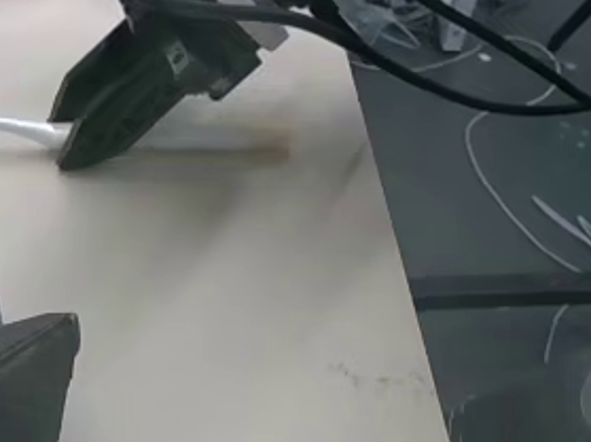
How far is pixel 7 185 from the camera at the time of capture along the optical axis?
0.37 meters

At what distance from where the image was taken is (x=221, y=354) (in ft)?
1.04

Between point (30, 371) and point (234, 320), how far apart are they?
244 mm

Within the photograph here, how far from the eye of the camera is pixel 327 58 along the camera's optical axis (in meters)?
0.44

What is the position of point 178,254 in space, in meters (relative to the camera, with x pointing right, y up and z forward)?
(-0.049, -0.015, 0.348)

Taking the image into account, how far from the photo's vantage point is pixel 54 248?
34.6 cm

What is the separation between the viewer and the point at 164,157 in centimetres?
38.5

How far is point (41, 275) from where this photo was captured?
336 millimetres

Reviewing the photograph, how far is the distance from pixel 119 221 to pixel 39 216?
0.04 metres

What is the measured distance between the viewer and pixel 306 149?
39.5 cm

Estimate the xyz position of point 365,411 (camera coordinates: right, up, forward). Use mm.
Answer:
(26, -71, 303)

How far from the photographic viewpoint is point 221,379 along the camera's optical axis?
1.011ft

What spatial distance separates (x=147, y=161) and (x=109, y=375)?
0.12m

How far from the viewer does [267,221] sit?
1.194 feet

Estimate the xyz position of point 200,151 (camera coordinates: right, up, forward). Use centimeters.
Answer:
(-4.4, 3.2, 39.0)

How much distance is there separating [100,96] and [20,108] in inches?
2.59
